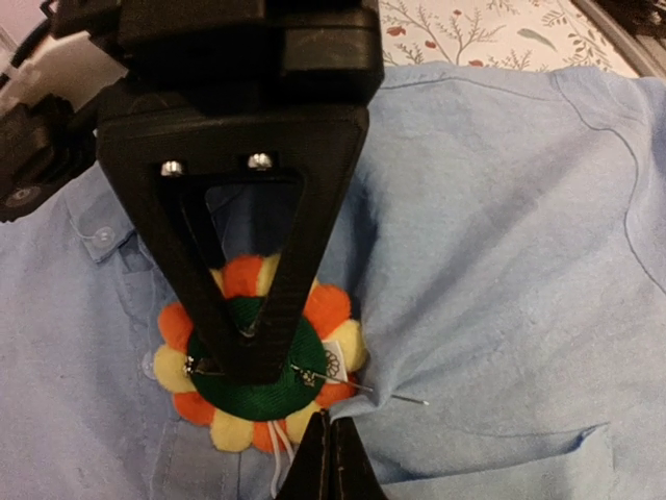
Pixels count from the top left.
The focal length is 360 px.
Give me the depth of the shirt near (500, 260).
10.5 centimeters.
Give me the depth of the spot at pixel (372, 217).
11.7 centimeters.
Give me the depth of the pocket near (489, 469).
8.4 centimeters.
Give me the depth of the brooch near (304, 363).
9.7 centimeters.
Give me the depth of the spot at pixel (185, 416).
10.1 centimeters.
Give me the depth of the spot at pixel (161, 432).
10.7 centimeters.
